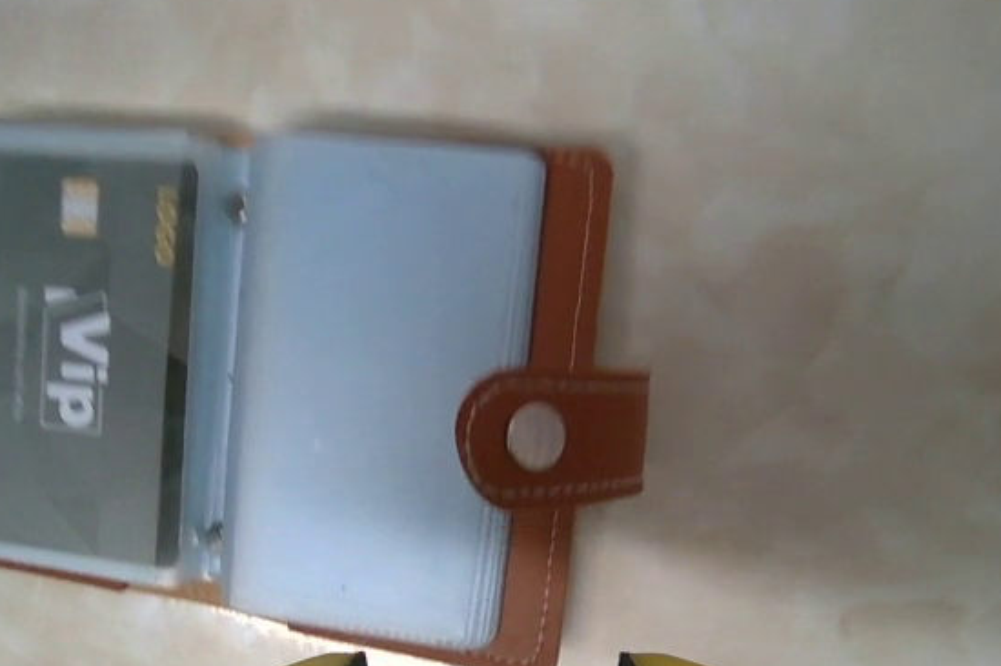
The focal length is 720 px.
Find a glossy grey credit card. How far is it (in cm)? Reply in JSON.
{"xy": [82, 241], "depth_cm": 15.1}
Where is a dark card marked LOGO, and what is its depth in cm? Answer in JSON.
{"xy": [75, 328], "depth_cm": 15.3}
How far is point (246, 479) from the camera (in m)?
0.145
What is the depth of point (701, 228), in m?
0.137
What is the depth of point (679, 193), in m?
0.138
